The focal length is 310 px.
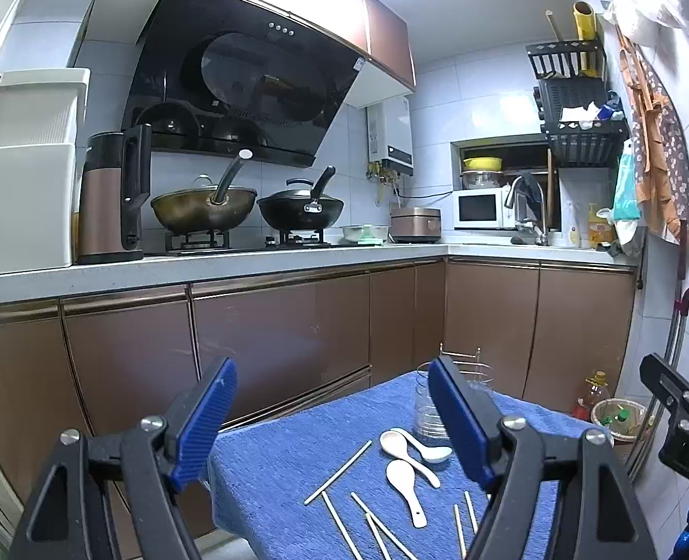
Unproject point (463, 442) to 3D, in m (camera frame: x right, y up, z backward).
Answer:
(0.038, -0.051, -0.082)

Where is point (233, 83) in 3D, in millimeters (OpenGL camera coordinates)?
(-346, 624, -797)

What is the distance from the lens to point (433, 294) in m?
1.336

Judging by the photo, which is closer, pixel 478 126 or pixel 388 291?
pixel 388 291

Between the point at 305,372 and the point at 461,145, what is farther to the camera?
the point at 461,145

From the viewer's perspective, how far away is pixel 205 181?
2.819ft

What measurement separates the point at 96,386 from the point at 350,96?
1.743 meters

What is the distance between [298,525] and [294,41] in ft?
4.318

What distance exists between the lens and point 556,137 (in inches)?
39.66

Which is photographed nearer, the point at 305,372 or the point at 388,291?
the point at 305,372

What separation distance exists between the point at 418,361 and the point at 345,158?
1.156 m

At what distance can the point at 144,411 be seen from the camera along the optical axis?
1.557 feet

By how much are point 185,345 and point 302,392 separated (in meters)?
0.360

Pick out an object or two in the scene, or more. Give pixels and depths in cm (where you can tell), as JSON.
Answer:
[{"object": "kettle", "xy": [111, 198], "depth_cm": 44.3}, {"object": "bin", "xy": [621, 416]}, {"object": "microwave", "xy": [482, 209], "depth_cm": 174.7}, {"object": "blue towel", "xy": [286, 482], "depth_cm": 40.9}, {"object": "oil bottle", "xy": [594, 394]}]

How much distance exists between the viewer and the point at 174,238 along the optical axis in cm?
81.4

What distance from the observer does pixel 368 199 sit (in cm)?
184.8

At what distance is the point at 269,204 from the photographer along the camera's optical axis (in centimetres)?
103.1

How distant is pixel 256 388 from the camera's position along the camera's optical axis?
2.218 ft
